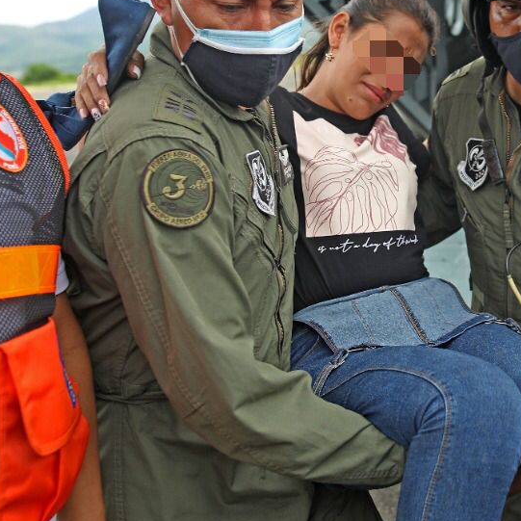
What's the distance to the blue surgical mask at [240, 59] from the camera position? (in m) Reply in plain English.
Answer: The distance from the camera to the blue surgical mask at [240, 59] is 1.53m.
